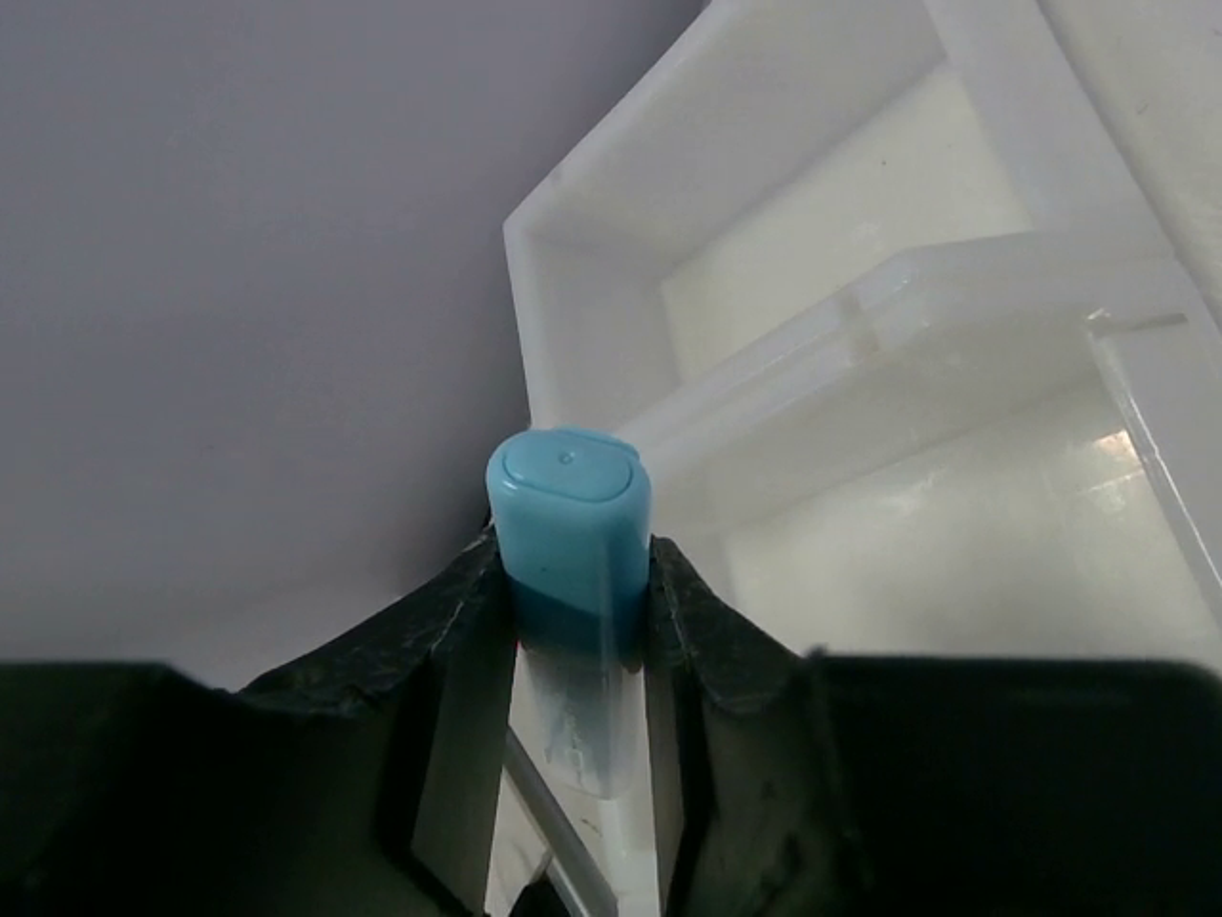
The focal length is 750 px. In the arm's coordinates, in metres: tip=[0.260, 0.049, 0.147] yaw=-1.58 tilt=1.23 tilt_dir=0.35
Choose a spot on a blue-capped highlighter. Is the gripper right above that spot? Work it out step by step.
Blue-capped highlighter: pixel (568, 501)
Where the gripper would land: (889, 574)
Gap right in the image: about 0.030 m (measured in the arm's xy plane; from this camera angle, the point appears left of the landing spot)
Gap up in the image: about 0.004 m
Image right, in the arm's axes = (cos(yaw), sin(yaw)) = (cos(-1.58), sin(-1.58)) = (-0.009, -1.000)
Image up, in the arm's axes = (-sin(yaw), cos(yaw)) = (1.000, -0.009)
Move = gap right * image right + gap up * image up = 0.030 * (-0.009, -1.000) + 0.004 * (1.000, -0.009) = (0.004, -0.030) m
New position = tip + move = (0.260, 0.049) + (0.004, -0.030) = (0.264, 0.019) m
Length of the move = sqrt(0.004^2 + (-0.030)^2) = 0.030 m
Lined up (within 0.02 m)? 0.030 >= 0.02, so no
